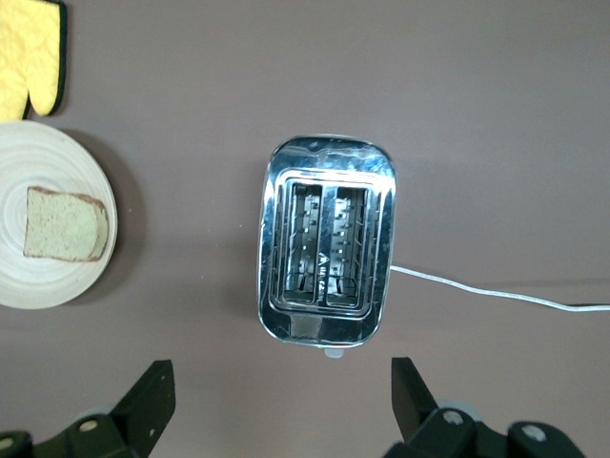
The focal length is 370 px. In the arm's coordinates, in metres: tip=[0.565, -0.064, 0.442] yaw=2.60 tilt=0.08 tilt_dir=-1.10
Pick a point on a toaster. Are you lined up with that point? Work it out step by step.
Toaster: pixel (329, 248)
Spot straight below the gripper: (313, 259)
Offset right in the image ≈ 0.021 m
Offset up in the image ≈ 0.018 m
Image right, in the arm's axes = (cos(yaw), sin(yaw)) = (cos(2.60), sin(2.60)) = (-0.857, 0.516)
Image up, in the arm's axes = (-sin(yaw), cos(yaw)) = (-0.516, -0.857)
Move = offset right × image right + offset up × image up = 0.021 × (-0.857, 0.516) + 0.018 × (-0.516, -0.857) = (-0.027, -0.005) m
Goal = tip + move = (0.565, -0.064) + (-0.027, -0.005) = (0.538, -0.069) m
Length of the move = √((-0.027)² + (-0.005)²) = 0.027 m
Lined up (within 0.02 m)? 0.027 ≥ 0.02, so no
